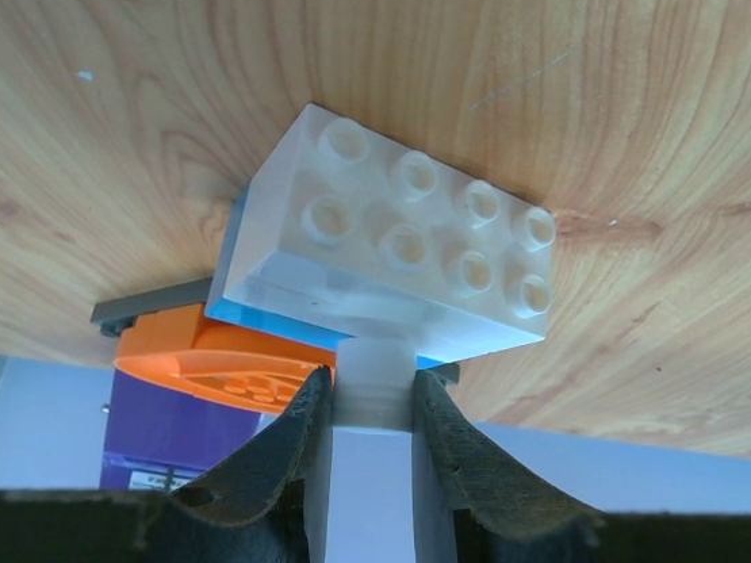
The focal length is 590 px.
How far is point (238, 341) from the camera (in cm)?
20.9
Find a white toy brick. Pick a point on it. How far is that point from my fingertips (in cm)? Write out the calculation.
Where the fingertips would meet: pixel (375, 379), depth ≈ 14.9 cm
White toy brick: pixel (393, 251), depth ≈ 11.0 cm
Forward = object depth - fingertip depth = 11.0 - 14.9 = -3.9 cm
Right of the fingertips ≈ 0.4 cm
Down from the fingertips ≈ -2.9 cm
Distance = sqrt(forward^2 + right^2 + down^2) = sqrt((-3.9)^2 + 0.4^2 + (-2.9)^2) = 4.9 cm
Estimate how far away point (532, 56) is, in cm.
9.3
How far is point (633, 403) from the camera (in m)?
0.316
